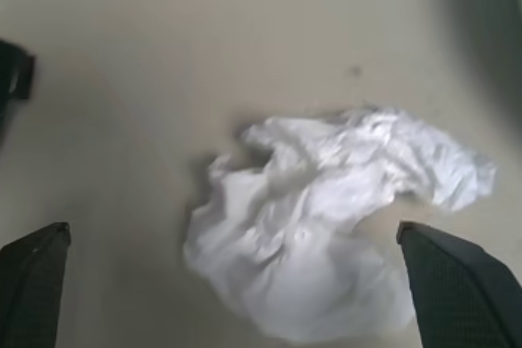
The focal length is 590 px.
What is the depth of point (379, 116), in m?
0.149
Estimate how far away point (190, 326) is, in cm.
15.4
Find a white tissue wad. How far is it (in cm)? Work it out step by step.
Location: (320, 231)
Edges: (258, 328), (391, 109)
Apparent size = sqrt((391 - 258)^2 + (328 - 109)^2) = 256 px
Physical size: about 6.6 cm
Depth = focal length * physical size / apparent size = 590 * 6.6 / 256 = 15.2 cm
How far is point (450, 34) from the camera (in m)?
0.175
